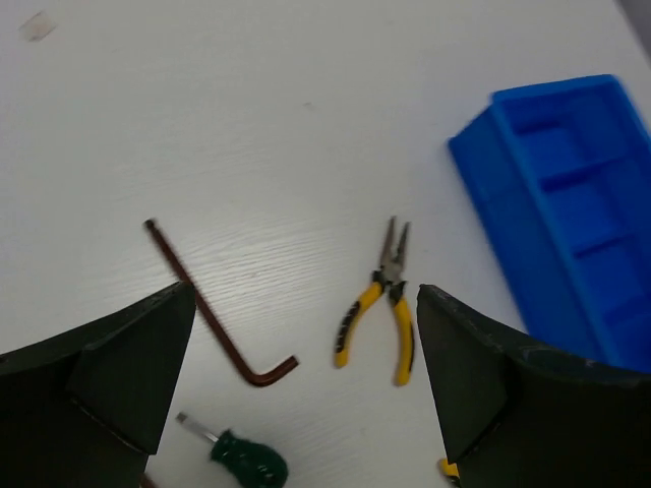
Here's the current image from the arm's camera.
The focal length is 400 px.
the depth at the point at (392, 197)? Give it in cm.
~42.5 centimetres
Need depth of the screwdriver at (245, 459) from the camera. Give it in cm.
~29.6 centimetres
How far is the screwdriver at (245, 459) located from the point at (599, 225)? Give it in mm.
~487 millimetres
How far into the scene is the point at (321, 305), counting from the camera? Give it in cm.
~37.2 centimetres
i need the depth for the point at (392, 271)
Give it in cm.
~38.9 centimetres
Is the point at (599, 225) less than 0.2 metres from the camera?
nope
